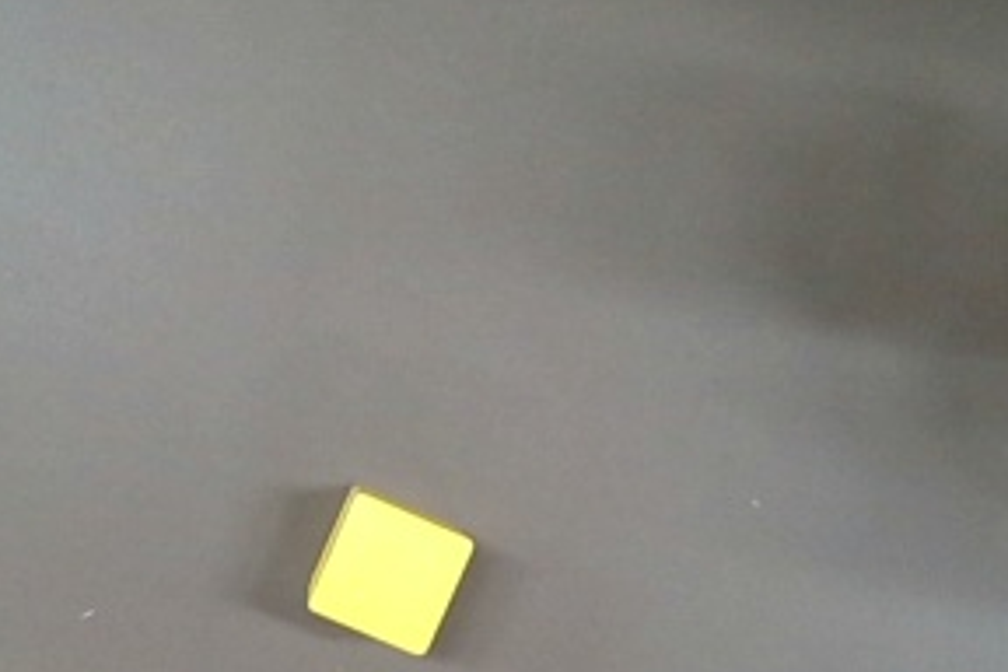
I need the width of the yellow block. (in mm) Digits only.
52
